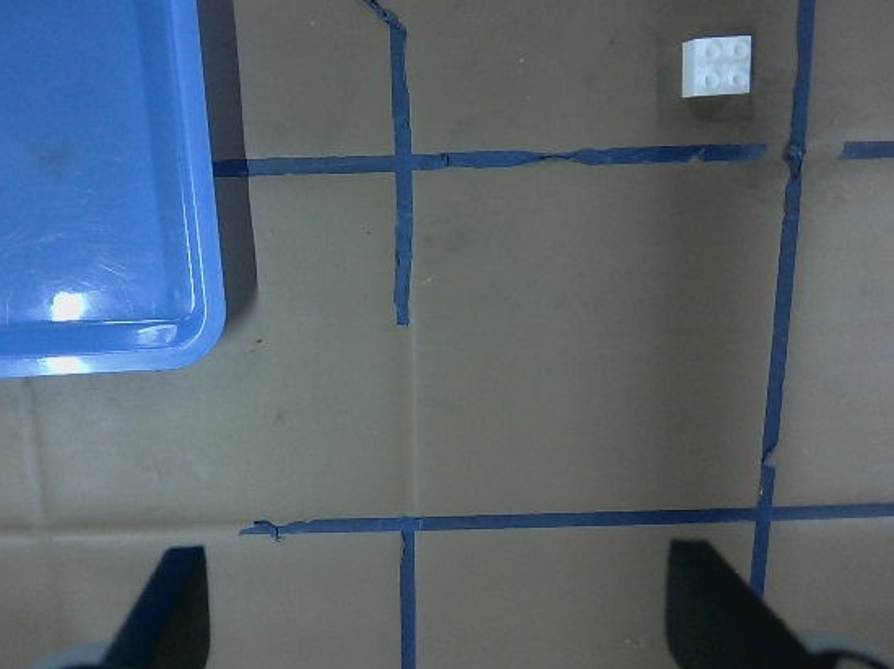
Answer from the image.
From the camera's angle, does the block at (719,60) head right if it's pushed away from the torn tape strip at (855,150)?
a. no b. yes
a.

Of the torn tape strip and the block at (719,60), how many sit further right in the photo than the block at (719,60): one or none?
a. none b. one
b.

